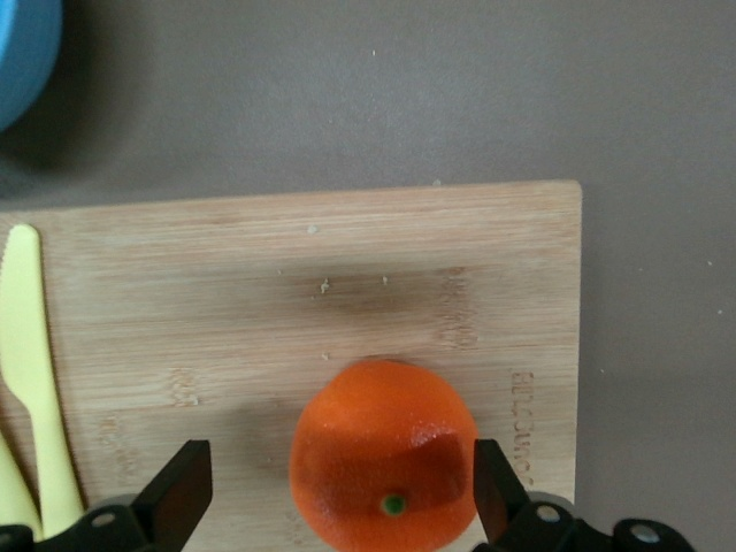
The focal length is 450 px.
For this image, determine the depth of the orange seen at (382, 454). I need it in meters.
Looks like 0.149 meters.

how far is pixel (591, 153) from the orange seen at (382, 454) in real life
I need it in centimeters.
Best guess: 15.9 centimeters.

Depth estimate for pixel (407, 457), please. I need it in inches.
It's 5.9 inches away.

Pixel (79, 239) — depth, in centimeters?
I'd estimate 18.6 centimeters.

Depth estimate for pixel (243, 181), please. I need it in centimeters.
Roughly 19.8 centimeters.

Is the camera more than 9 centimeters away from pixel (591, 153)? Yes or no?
Yes

